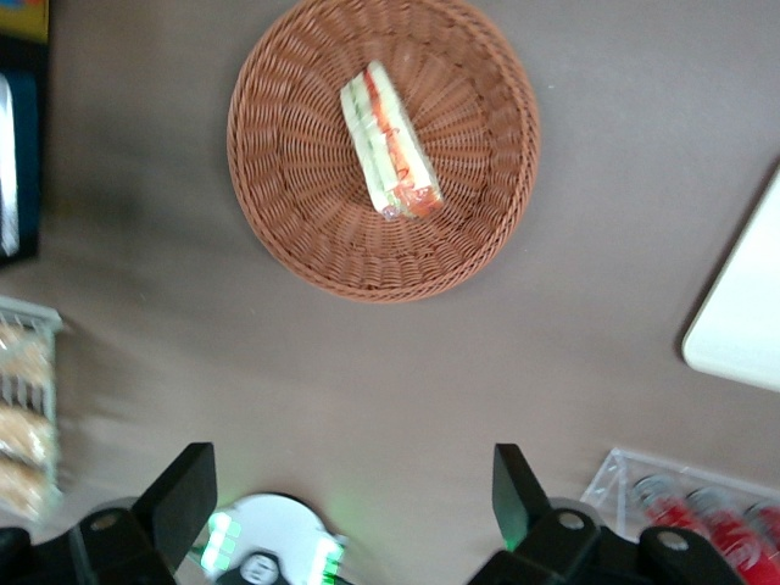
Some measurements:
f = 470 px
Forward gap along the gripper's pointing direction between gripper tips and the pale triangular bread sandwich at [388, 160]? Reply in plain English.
Along the gripper's pointing direction, the pale triangular bread sandwich at [388, 160] lies ahead of the fingertips by 0.253 m.
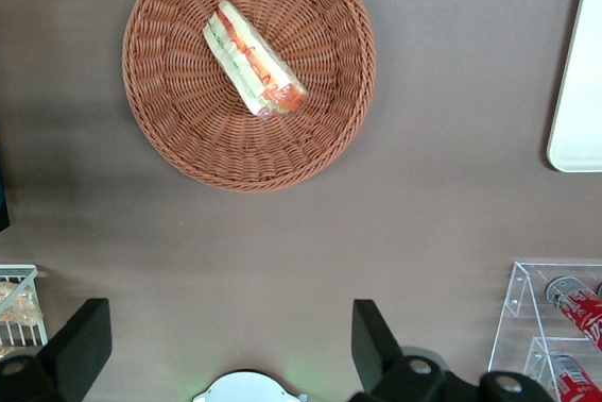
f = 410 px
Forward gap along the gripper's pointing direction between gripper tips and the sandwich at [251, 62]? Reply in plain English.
Along the gripper's pointing direction, the sandwich at [251, 62] lies ahead of the fingertips by 0.288 m.
